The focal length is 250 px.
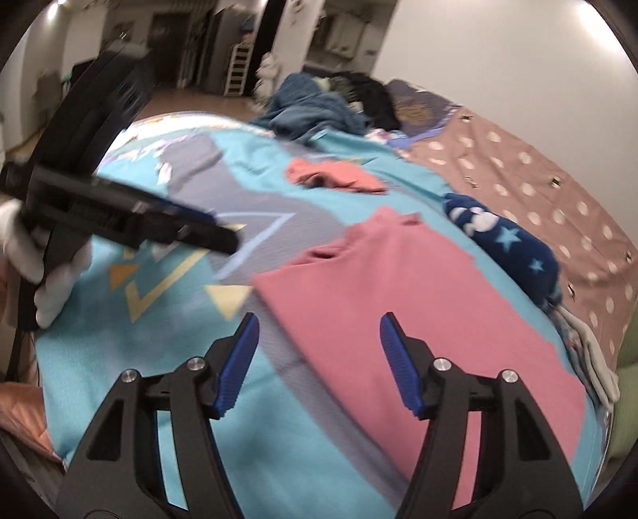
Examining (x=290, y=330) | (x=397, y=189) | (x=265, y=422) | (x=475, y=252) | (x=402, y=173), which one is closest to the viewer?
(x=265, y=422)

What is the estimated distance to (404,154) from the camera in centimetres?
87.6

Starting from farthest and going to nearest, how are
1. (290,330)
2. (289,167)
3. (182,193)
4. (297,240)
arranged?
1. (289,167)
2. (182,193)
3. (297,240)
4. (290,330)

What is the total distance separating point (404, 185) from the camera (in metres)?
0.707

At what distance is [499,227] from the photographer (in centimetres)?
40.7

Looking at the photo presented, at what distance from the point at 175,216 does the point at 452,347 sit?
0.233m

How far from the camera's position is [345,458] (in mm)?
104

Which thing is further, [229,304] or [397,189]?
[397,189]

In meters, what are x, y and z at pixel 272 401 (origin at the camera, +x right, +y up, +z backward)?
(-0.028, -0.087, -0.123)

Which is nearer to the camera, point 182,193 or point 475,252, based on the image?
point 475,252

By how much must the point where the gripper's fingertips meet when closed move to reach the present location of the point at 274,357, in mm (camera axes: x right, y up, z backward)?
(-30, -31, -17)

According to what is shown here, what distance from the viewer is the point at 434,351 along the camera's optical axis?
0.579 ft

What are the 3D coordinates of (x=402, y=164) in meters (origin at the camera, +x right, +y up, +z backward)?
(0.288, 0.309, -0.785)

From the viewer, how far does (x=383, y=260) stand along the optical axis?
245mm

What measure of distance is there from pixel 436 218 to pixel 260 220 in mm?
312

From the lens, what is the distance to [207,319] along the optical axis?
0.153 meters

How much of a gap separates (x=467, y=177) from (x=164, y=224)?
1039 mm

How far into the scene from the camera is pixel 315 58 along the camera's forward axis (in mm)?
2770

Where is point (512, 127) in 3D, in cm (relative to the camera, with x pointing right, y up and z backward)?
(103.5, 67.5, -87.8)

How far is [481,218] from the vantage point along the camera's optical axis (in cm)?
45.8

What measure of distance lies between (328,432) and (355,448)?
0.78 inches

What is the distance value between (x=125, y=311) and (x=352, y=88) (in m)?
1.371

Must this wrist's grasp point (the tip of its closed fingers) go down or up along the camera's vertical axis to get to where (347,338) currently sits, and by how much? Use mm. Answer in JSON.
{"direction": "down", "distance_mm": 24}

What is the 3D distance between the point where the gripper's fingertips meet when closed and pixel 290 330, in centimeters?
4.0

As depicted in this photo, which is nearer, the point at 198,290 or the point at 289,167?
the point at 198,290

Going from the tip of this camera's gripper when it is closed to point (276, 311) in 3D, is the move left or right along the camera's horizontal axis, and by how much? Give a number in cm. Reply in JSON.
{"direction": "left", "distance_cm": 3.1}

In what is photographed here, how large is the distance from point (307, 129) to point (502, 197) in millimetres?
831
